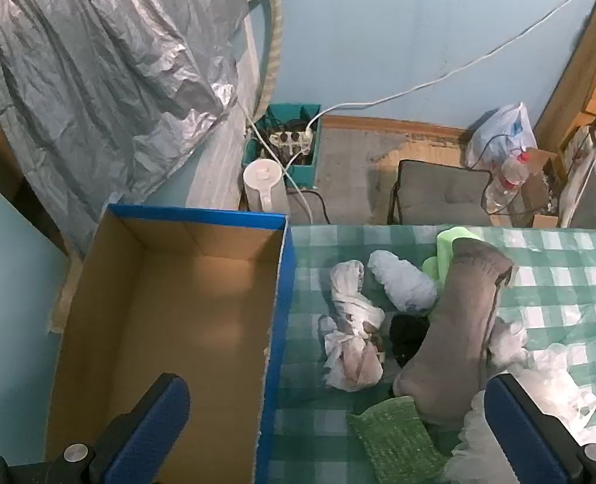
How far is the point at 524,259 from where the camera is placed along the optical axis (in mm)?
428

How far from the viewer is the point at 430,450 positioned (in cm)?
30.7

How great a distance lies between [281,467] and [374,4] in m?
1.239

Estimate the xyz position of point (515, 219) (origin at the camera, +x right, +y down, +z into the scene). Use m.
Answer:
(0.833, -0.103, 1.208)

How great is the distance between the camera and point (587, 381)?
33.4 cm

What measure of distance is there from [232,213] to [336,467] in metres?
0.292

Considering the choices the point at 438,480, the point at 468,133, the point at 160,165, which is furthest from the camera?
the point at 468,133

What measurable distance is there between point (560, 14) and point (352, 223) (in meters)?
1.114

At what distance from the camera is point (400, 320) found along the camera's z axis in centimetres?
37.0

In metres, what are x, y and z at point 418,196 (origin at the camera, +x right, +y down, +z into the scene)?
(0.358, -0.140, 1.030)

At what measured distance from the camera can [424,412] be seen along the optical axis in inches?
12.46

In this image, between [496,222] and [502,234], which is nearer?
[502,234]

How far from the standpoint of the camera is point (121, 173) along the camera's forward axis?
494 mm

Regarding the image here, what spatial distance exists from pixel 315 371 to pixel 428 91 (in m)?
1.253

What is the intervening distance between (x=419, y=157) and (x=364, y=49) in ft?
1.696

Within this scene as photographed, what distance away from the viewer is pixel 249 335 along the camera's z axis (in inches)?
16.05

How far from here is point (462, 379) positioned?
12.88 inches

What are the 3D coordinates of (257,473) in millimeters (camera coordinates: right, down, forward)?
(-39, 191, 254)

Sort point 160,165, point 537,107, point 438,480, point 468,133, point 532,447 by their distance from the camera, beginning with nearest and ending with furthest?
point 532,447, point 438,480, point 160,165, point 537,107, point 468,133

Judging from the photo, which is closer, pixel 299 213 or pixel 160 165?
pixel 160 165

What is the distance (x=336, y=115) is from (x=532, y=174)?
0.826 m

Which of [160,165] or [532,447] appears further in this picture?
[160,165]

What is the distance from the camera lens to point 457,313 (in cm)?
34.2
